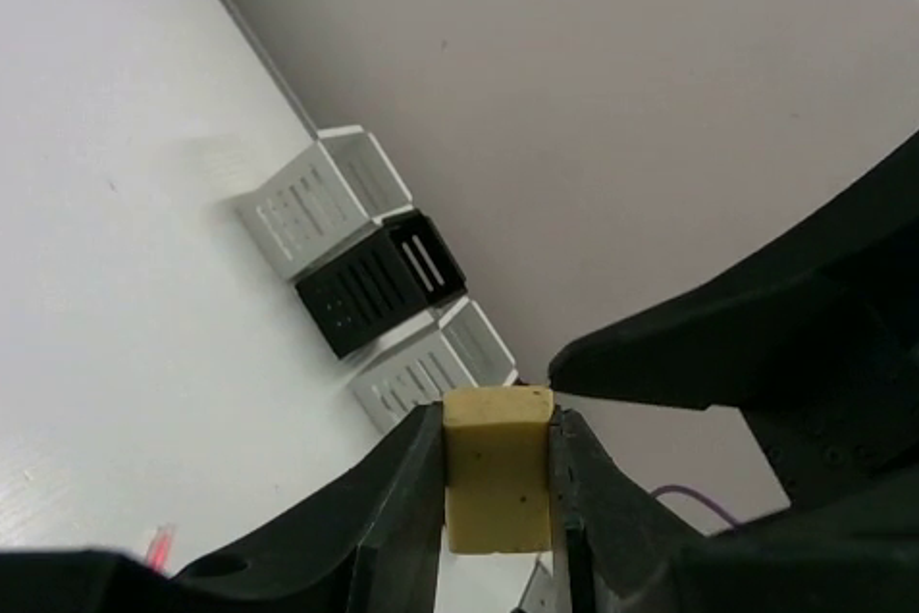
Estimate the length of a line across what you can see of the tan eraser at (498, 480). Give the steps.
True span: about 3.3 cm
Endpoints: (498, 388), (498, 552)
Span in the image = 552 - 388 = 164 px
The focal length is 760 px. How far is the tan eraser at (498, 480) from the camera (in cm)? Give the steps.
Depth = focal length * true span / span in the image = 760 * 3.3 / 164 = 15.3 cm
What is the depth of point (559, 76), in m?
0.781
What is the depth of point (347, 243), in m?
0.616
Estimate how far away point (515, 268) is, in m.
0.877
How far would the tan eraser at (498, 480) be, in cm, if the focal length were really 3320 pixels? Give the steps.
Depth = focal length * true span / span in the image = 3320 * 3.3 / 164 = 66.8 cm
